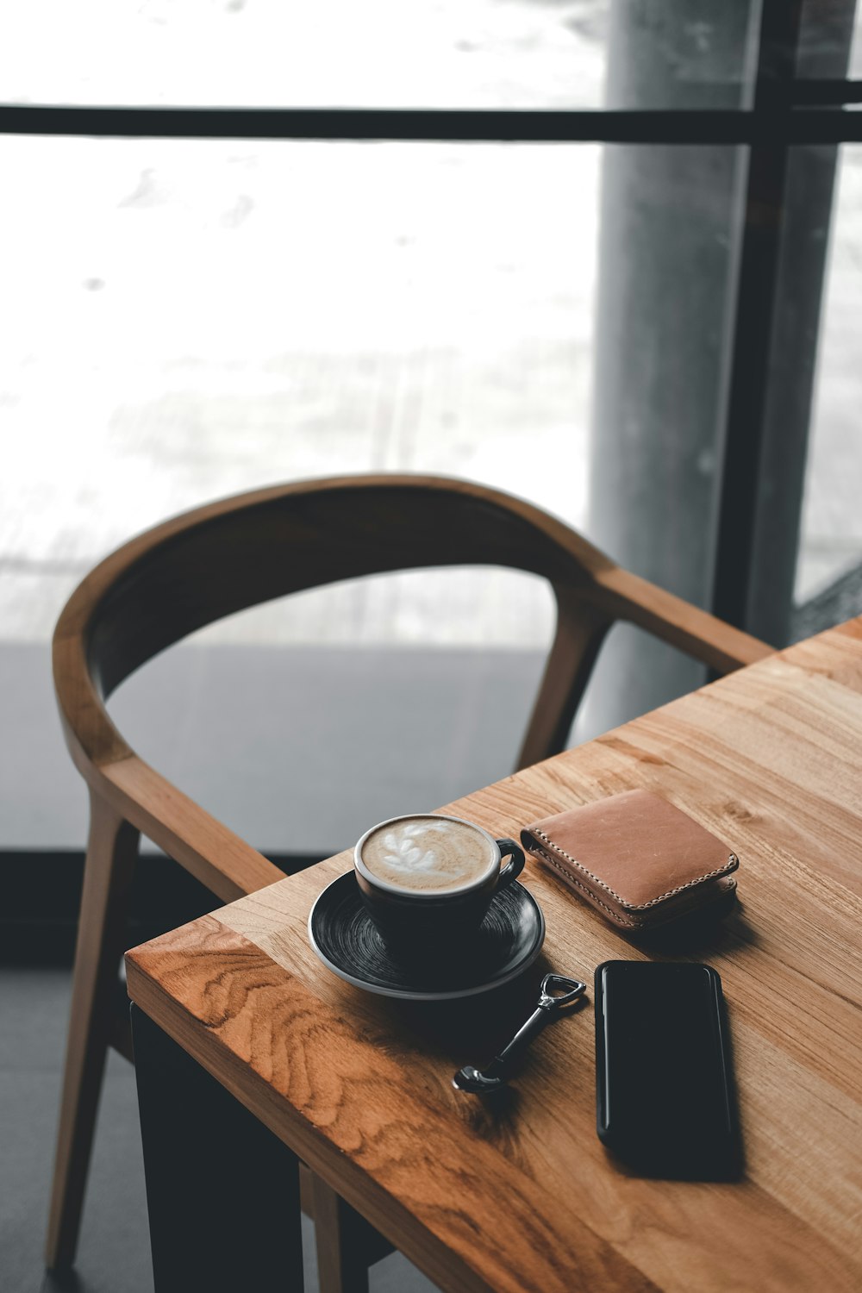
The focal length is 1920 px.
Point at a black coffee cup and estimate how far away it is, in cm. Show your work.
Location: (426, 895)
Opposite edges: (364, 900), (522, 858)
Span in pixels = √((522 - 364)² + (900 - 858)²) = 163 px
Actual span ≈ 9.9 cm
Depth = focal length · actual span / span in pixels = 1920 · 9.9 / 163 = 116.6 cm
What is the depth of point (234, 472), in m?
2.342
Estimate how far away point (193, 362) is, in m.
2.211
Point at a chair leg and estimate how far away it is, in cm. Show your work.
Location: (88, 1019)
Opposite edges: (57, 1267), (111, 809)
Span in pixels = √((111 - 57)² + (1267 - 809)²) = 461 px
Actual span ≈ 39.7 cm
Depth = focal length · actual span / span in pixels = 1920 · 39.7 / 461 = 165.3 cm
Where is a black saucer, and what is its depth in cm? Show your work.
Location: (440, 975)
Opposite edges: (312, 941), (539, 949)
Span in pixels = √((539 - 312)² + (949 - 941)²) = 227 px
Actual span ≈ 14.0 cm
Depth = focal length · actual span / span in pixels = 1920 · 14.0 / 227 = 118.4 cm
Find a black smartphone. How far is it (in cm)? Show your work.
Location: (665, 1070)
Opposite edges: (644, 961), (688, 1178)
Span in pixels = √((688 - 644)² + (1178 - 961)²) = 221 px
Actual span ≈ 12.8 cm
Depth = focal length · actual span / span in pixels = 1920 · 12.8 / 221 = 111.2 cm
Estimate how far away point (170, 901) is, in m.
2.385
